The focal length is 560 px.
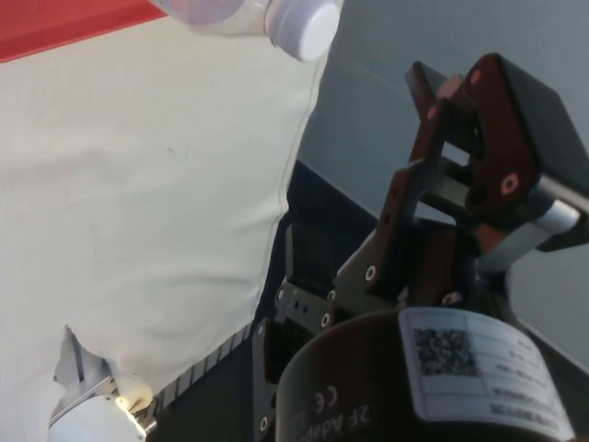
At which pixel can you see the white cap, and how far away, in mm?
[303,25], 265 mm

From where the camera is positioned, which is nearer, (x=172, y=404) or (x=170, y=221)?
(x=170, y=221)

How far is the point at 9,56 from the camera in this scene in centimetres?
39.5

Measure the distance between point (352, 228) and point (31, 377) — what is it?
97.4 cm

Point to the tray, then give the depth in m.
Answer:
(63, 23), 0.427 m

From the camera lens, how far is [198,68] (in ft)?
1.933

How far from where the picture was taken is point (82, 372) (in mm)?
796

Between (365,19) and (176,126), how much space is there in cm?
77.4

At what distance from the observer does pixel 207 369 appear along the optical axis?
1.244 m

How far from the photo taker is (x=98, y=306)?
719 mm

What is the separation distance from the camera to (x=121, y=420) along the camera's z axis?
2.808ft

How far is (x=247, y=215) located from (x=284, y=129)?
0.158m

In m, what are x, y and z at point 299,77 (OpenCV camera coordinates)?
(0.005, -0.209, 0.764)

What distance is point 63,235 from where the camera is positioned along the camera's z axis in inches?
23.04

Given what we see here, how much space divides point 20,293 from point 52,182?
14.0 cm

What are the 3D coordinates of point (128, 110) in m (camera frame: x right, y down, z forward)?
(-0.163, -0.117, 0.547)

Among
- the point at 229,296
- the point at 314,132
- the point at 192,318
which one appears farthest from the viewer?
the point at 314,132

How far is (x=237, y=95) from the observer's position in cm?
67.5

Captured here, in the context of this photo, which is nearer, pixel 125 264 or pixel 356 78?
pixel 125 264

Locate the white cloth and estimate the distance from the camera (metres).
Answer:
(137, 203), 0.650 metres
